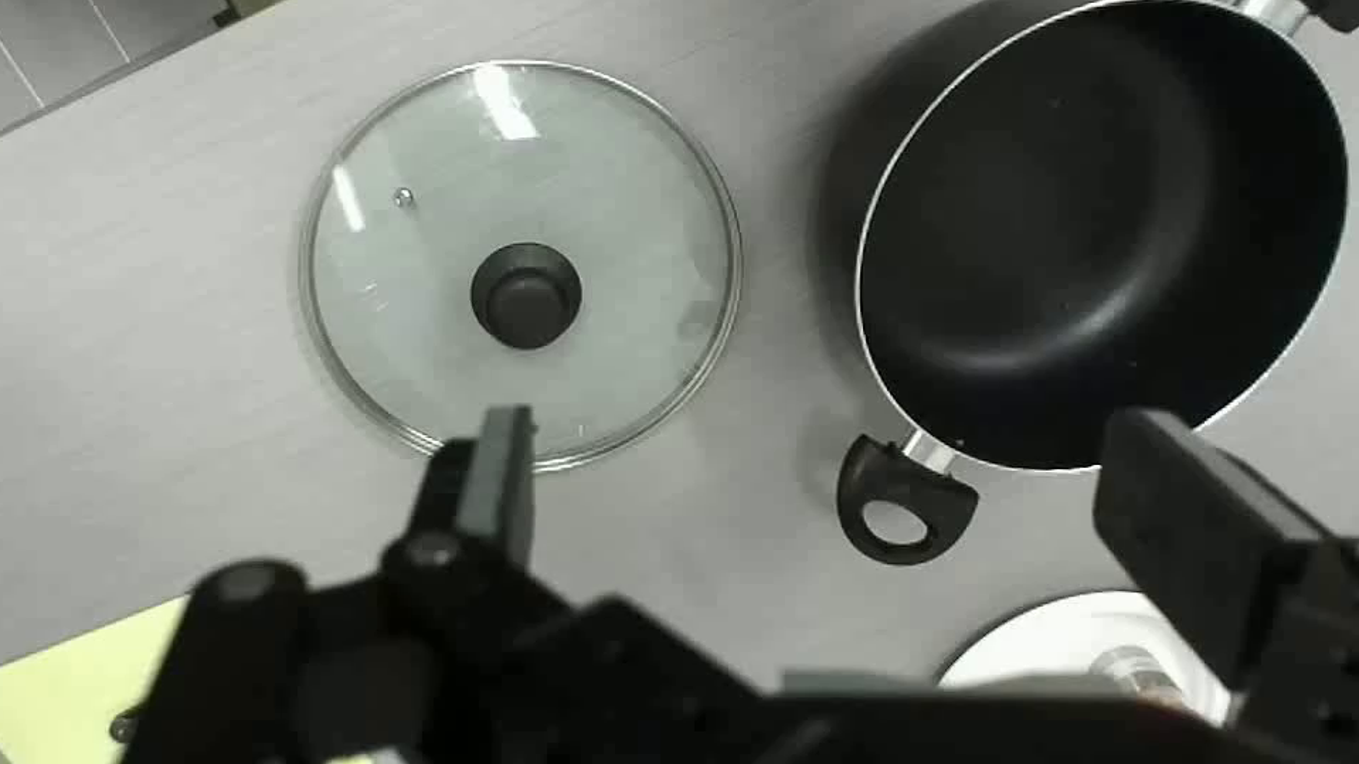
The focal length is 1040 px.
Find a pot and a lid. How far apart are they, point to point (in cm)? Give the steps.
Pot: at (1096, 223), depth ~ 60.7 cm
Lid: at (638, 275), depth ~ 60.3 cm
Offset across the image ~ 26.9 cm
Depth offset = 60.7 - 60.3 = 0.4 cm
Distance = sqrt(offset across the image**2 + depth offset**2) = sqrt(26.9**2 + 0.4**2) = 26.9 cm
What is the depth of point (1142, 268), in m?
0.613
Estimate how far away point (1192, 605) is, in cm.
13.7
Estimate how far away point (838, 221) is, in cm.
55.5
